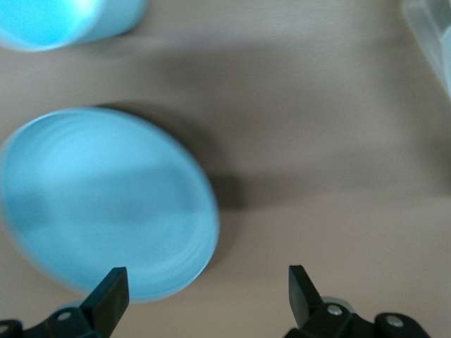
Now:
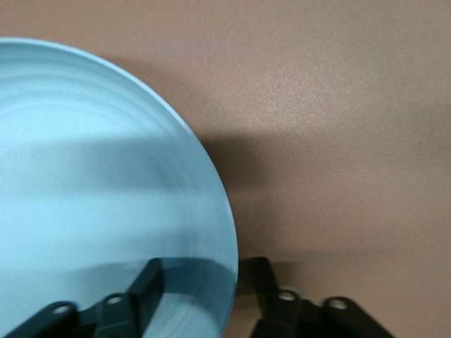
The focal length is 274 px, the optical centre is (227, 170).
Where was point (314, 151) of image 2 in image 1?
[265, 152]
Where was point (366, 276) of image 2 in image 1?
[296, 219]
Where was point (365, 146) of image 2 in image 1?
[295, 149]
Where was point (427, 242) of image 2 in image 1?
[332, 201]
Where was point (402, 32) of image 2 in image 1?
[317, 81]
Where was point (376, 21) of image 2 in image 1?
[301, 75]
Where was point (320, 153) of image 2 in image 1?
[268, 153]
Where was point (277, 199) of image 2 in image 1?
[244, 179]
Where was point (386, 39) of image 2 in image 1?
[307, 86]
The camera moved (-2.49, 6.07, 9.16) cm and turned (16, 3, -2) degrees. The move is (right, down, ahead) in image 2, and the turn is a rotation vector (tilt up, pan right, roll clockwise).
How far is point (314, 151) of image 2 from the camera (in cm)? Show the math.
Same point in image 1: (265, 152)
Lens distortion: small
With the camera's turn undone = (265, 152) rotated by (-16, -3, 2) degrees = (250, 230)
Disparity in y = 230 - 151 = 79 px
Pixels from centre = 230 - 170 = 60 px
Depth = (focal length * move down - pixels from centre * move ahead) / disparity = (274 * 6.07 - 60 * 9.16) / 79 = (1663.18 - 549.6) / 79 = 1113.58 / 79 = 14.1 cm
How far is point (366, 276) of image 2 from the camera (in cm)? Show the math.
Same point in image 1: (296, 219)
Lens distortion: small
With the camera's turn undone = (296, 219) rotated by (-16, -3, 2) degrees = (283, 306)
Disparity in x = 283 - 366 = -83 px
Pixels from centre = 283 - 227 = 56 px
Depth = (focal length * move right - pixels from centre * move ahead) / disparity = (274 * (-2.49) - 56 * 9.16) / (-83) = (-682.26 - 512.96) / (-83) = -1195.22 / (-83) = 14.4 cm
